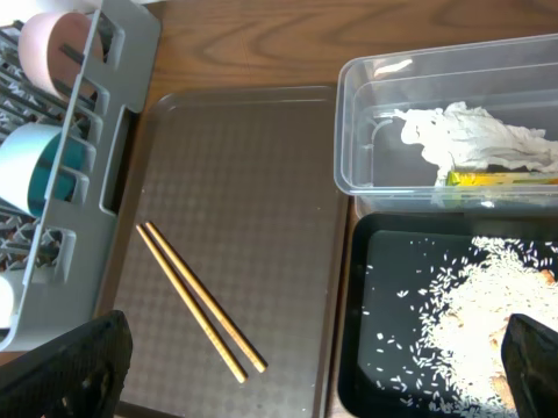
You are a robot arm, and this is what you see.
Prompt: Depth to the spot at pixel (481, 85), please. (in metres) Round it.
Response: 0.37 metres

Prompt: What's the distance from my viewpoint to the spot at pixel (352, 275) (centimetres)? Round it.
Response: 38 centimetres

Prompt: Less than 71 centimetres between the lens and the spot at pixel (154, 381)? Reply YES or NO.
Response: YES

